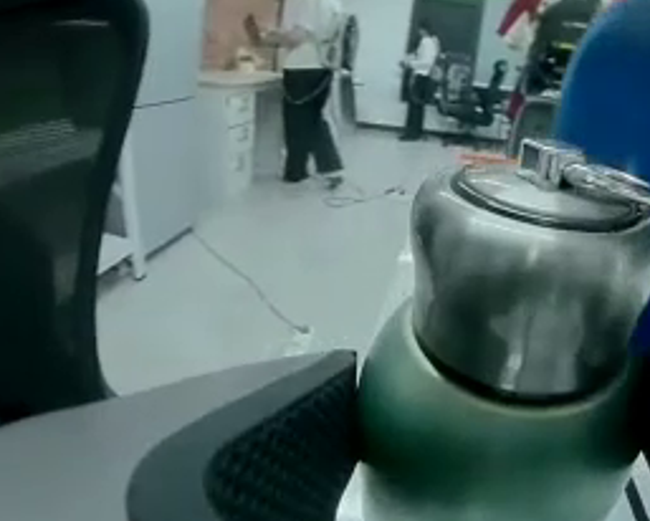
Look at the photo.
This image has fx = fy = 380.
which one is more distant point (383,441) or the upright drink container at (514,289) point (383,441)
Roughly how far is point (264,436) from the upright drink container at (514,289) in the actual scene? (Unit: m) 0.062 metres
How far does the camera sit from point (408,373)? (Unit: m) 0.095 metres
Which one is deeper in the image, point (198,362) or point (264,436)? point (198,362)
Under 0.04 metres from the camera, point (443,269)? no
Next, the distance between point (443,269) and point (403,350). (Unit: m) 0.028 metres
